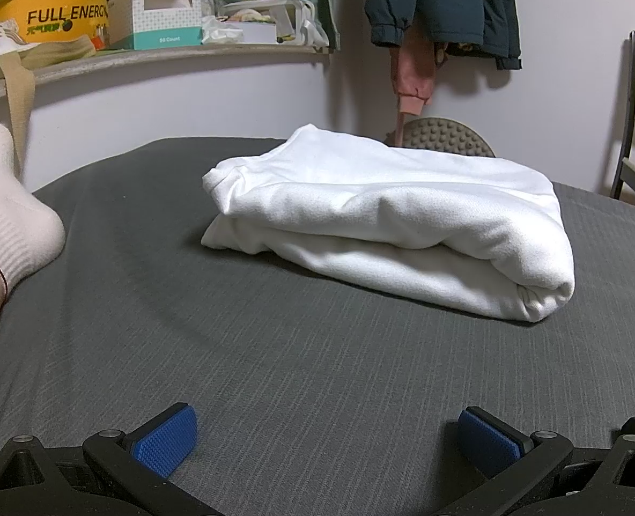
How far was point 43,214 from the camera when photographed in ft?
0.874

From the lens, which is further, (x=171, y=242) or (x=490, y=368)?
(x=171, y=242)

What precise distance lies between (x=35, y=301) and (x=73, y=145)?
0.385m

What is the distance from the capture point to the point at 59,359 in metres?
0.180

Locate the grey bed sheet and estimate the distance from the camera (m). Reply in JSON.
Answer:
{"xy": [274, 349], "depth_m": 0.201}

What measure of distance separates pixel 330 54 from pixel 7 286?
1272 millimetres

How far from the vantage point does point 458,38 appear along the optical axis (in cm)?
101.1

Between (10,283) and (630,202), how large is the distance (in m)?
1.730

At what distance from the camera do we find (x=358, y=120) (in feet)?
5.216

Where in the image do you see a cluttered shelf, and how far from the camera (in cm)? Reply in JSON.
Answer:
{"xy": [125, 57], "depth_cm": 54.0}

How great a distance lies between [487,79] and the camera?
4.581 feet

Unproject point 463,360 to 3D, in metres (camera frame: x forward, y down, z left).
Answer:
(0.197, 0.052, -0.076)

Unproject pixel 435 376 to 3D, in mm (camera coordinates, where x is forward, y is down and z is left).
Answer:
(187, 57, -58)

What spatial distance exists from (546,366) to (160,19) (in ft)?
3.017

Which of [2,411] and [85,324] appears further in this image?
[85,324]

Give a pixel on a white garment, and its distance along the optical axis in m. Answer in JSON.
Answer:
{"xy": [393, 221], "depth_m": 0.227}

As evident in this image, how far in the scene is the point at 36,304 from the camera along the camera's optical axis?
8.59 inches

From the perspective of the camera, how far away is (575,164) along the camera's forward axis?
4.565ft

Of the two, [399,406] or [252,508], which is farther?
[399,406]

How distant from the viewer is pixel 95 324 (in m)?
0.207
